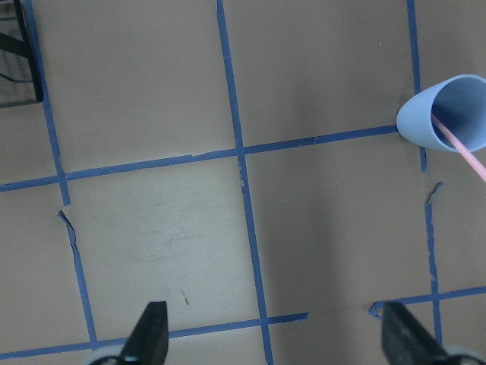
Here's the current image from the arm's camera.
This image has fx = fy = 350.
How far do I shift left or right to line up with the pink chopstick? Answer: Right: 214 mm.
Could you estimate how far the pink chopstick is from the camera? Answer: 350 mm.
